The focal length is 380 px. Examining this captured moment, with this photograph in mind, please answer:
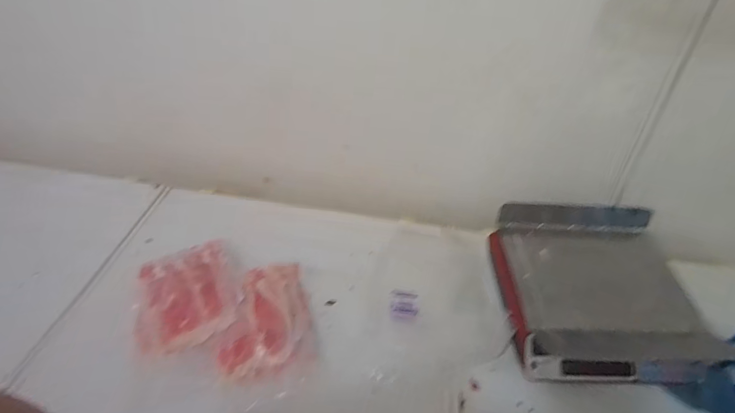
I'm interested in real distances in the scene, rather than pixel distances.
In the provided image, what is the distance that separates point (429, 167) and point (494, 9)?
36.9 cm

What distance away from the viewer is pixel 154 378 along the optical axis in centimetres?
66.0

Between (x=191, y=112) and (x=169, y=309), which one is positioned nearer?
(x=169, y=309)

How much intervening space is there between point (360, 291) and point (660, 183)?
2.624 ft

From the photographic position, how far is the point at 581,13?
0.693 metres

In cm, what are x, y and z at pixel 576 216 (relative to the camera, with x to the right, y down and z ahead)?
(47.3, 2.3, 84.6)

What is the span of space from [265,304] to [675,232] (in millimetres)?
1056

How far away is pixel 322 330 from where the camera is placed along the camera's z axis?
2.471 ft

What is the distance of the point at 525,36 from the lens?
2.513 feet

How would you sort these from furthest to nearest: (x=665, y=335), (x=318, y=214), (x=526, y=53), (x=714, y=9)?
(x=318, y=214)
(x=526, y=53)
(x=665, y=335)
(x=714, y=9)

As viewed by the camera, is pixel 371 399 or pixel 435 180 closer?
pixel 371 399

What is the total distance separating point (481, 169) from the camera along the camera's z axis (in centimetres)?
91.1

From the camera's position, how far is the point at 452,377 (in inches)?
27.39

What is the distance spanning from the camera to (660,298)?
0.728 metres

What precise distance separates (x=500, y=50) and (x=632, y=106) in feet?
0.922

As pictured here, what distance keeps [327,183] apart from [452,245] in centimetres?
38.7

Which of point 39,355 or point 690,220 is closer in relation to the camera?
point 39,355

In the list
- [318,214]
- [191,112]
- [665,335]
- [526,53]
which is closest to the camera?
[665,335]

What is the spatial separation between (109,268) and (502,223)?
34.26 inches

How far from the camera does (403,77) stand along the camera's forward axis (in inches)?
34.23

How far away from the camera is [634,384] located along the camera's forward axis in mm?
683

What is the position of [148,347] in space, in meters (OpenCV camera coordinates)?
(-0.394, 0.254, 0.678)

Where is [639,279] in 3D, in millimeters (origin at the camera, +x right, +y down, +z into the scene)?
(553, 148, 757)
